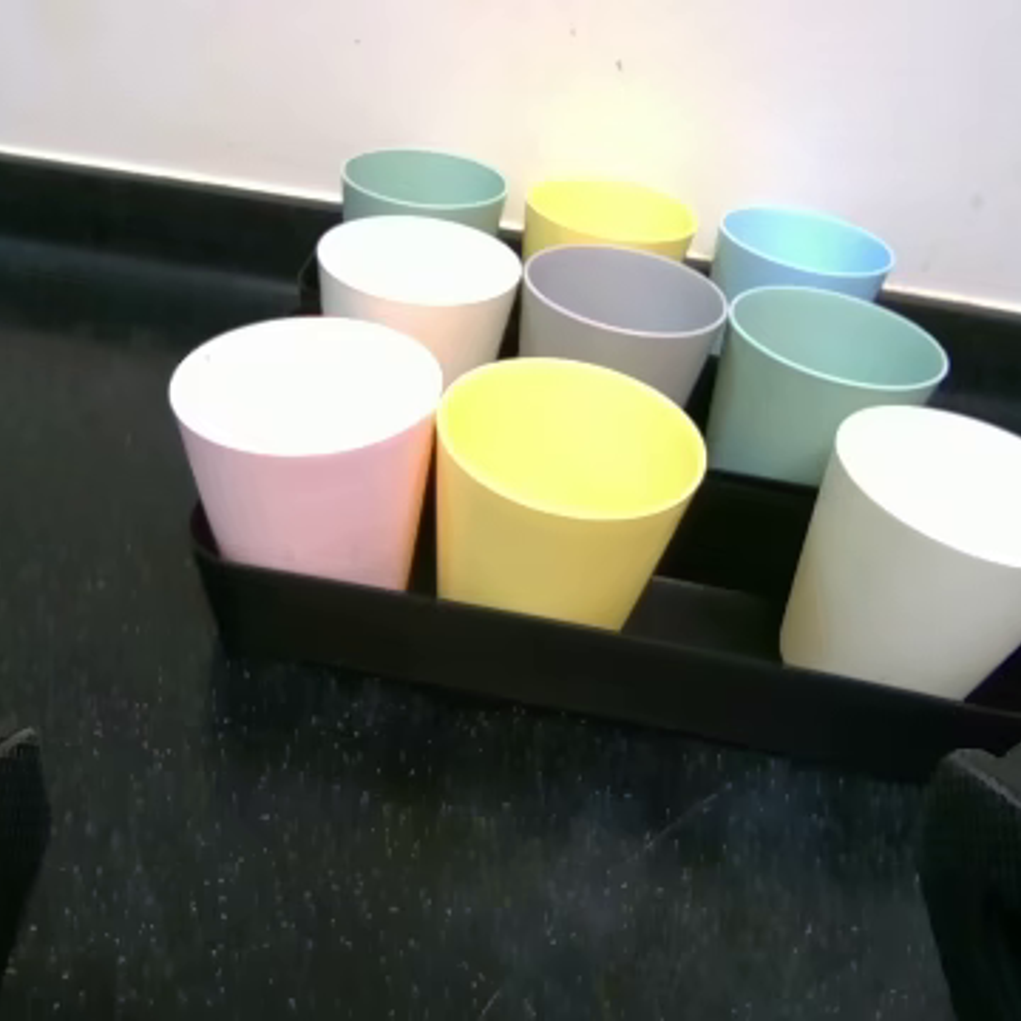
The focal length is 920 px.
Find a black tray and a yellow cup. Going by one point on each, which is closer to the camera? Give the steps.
Black tray: at (690, 676), depth ~ 26.4 cm
Yellow cup: at (571, 452), depth ~ 29.9 cm
Compare the depths: 26.4 < 29.9
Answer: black tray
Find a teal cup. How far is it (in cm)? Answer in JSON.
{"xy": [804, 384], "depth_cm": 29.9}
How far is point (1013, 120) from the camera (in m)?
0.425
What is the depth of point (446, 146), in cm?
47.6
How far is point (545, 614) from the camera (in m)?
0.265
